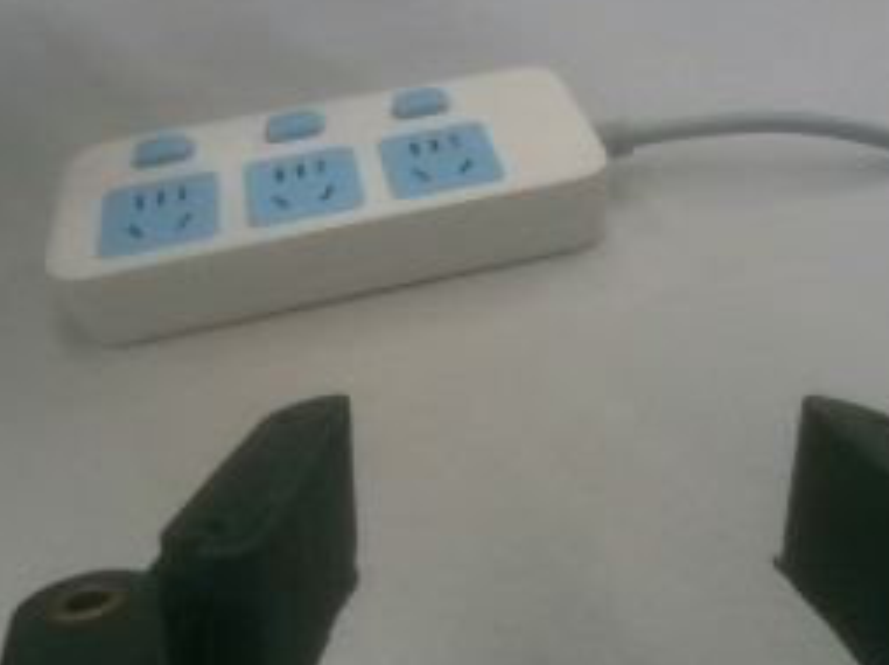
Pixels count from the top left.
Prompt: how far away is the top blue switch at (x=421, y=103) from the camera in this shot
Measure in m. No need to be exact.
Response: 0.24 meters

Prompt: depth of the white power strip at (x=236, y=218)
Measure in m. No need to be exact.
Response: 0.22 meters

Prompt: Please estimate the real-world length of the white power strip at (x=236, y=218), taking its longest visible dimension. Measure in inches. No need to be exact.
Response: 6 inches

